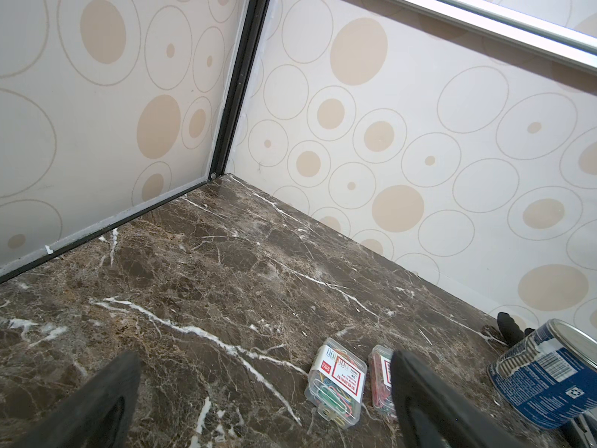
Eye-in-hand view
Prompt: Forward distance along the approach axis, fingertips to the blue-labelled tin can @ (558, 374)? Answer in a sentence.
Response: The forward distance from the fingertips along the tool axis to the blue-labelled tin can @ (558, 374) is 0.137 m.

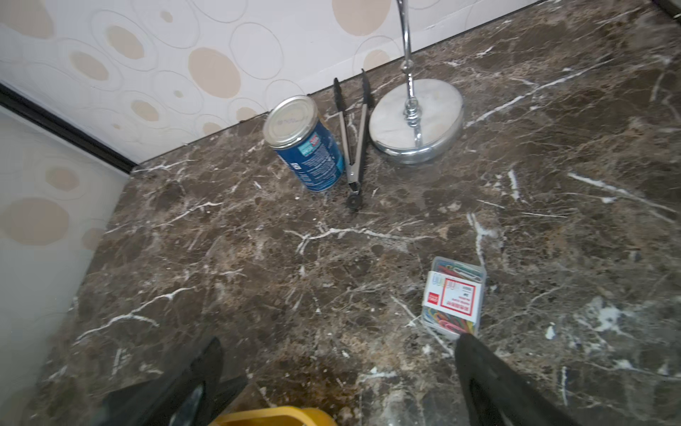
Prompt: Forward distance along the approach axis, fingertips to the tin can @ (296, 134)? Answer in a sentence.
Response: The forward distance from the fingertips along the tool axis to the tin can @ (296, 134) is 0.253 m.

